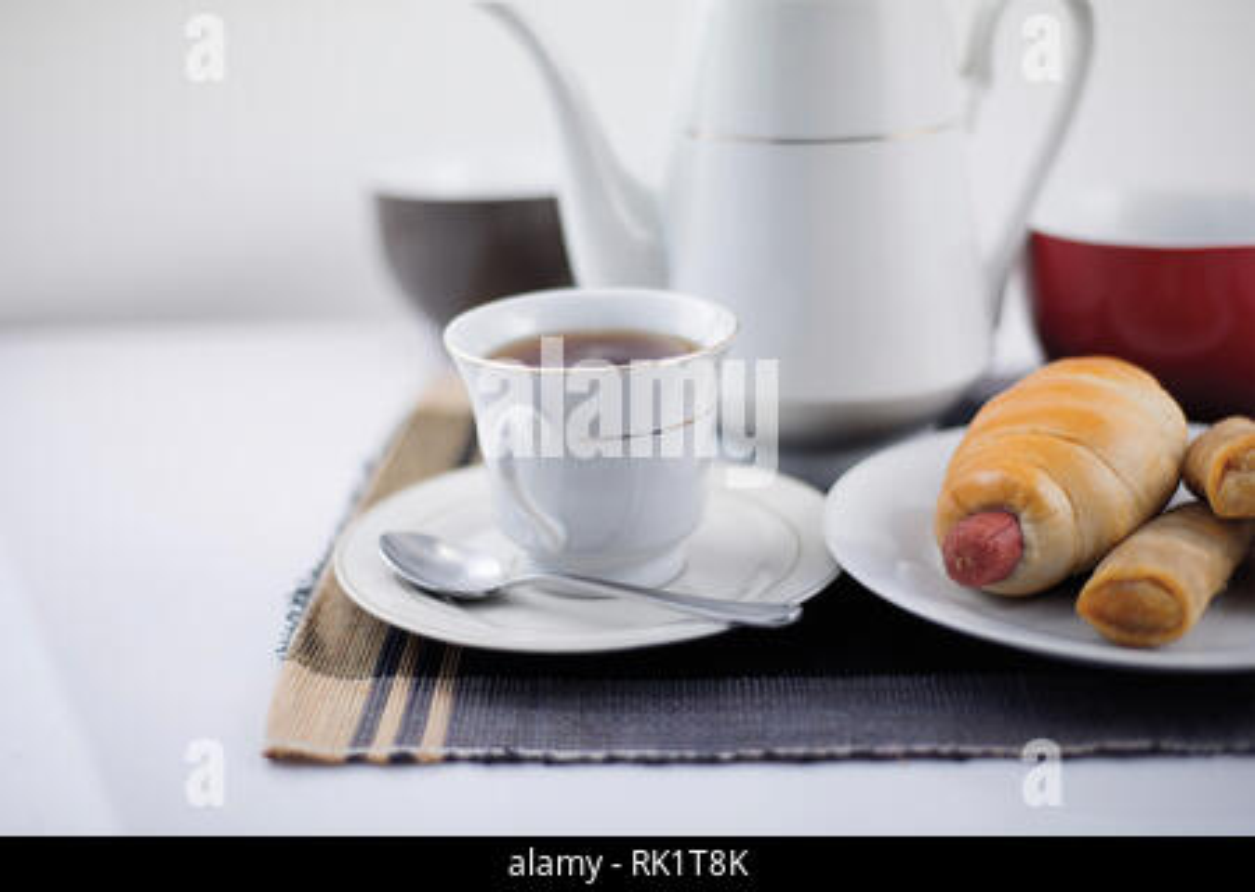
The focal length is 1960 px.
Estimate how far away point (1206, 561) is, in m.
0.538
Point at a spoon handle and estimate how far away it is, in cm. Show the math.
Location: (679, 600)
Edge pixels: (511, 581), (796, 620)
Span in pixels = √((796 - 511)² + (620 - 581)²) = 288 px
Actual span ≈ 8.1 cm
Depth = focal length · actual span / span in pixels = 1960 · 8.1 / 288 = 55.1 cm
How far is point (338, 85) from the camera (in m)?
0.893
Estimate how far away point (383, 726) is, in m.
0.535
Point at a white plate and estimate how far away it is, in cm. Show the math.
Location: (542, 620)
Edge pixels: (336, 575), (826, 558)
Span in pixels = √((826 - 336)² + (575 - 558)²) = 490 px
Actual span ≈ 15.0 cm
Depth = focal length · actual span / span in pixels = 1960 · 15.0 / 490 = 60.0 cm
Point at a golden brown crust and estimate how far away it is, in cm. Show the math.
Location: (1066, 464)
Edge pixels: (938, 542), (1167, 394)
Span in pixels = √((1167 - 938)² + (542 - 394)²) = 273 px
Actual span ≈ 7.8 cm
Depth = focal length · actual span / span in pixels = 1960 · 7.8 / 273 = 56.0 cm
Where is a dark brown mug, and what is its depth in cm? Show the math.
Location: (467, 238)
Edge pixels: (377, 224), (564, 252)
Span in pixels = √((564 - 377)² + (252 - 224)²) = 189 px
Actual span ≈ 7.5 cm
Depth = focal length · actual span / span in pixels = 1960 · 7.5 / 189 = 77.8 cm
